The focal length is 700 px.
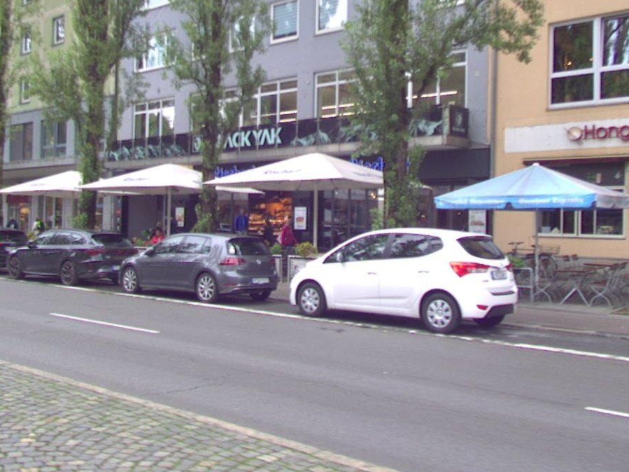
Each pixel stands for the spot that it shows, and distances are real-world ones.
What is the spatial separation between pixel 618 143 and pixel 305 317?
39.1 ft

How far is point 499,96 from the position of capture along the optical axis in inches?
860

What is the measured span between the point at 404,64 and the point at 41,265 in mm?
10641

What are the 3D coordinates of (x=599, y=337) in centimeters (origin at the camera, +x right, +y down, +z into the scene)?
(432, 149, 1087)

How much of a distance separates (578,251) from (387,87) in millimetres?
7827

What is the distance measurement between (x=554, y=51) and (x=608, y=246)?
230 inches

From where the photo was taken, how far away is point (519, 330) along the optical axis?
11219 mm

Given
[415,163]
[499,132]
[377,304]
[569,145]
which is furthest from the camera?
[499,132]

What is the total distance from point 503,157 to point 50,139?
27.9 meters

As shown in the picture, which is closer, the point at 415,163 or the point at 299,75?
the point at 415,163

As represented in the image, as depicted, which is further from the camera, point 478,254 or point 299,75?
point 299,75

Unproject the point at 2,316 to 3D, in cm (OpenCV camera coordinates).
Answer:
(-502, 126, 1108)

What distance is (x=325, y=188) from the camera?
77.5 feet

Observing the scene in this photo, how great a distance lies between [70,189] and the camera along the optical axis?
1056 inches

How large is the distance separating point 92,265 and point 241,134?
1120 centimetres

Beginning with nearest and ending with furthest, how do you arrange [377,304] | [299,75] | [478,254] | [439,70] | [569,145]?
1. [478,254]
2. [377,304]
3. [439,70]
4. [569,145]
5. [299,75]

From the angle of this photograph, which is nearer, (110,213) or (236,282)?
(236,282)

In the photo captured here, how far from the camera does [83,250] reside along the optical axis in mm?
17513

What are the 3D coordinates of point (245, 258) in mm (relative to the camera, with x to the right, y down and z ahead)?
(-1414, 431, 14241)

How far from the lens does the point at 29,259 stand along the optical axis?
18.7 metres

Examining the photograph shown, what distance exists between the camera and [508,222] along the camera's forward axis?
21634 mm

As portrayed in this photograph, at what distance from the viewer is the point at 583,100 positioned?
20256 mm

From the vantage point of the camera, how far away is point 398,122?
17499mm
